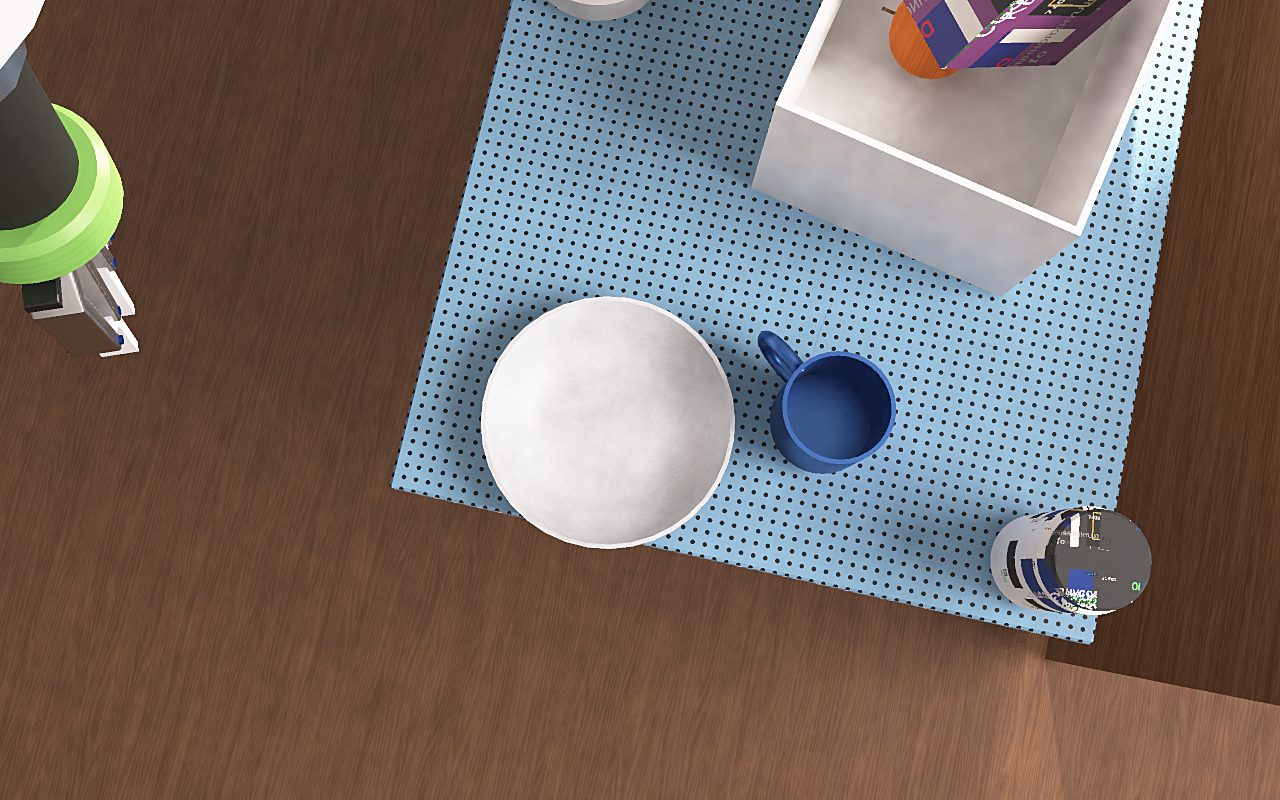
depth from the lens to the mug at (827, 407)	36.7 in.
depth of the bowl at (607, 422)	36.6 in.
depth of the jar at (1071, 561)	31.1 in.
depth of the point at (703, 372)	36.0 in.
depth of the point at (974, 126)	37.9 in.
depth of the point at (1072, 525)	31.2 in.
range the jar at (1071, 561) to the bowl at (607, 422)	13.0 in.
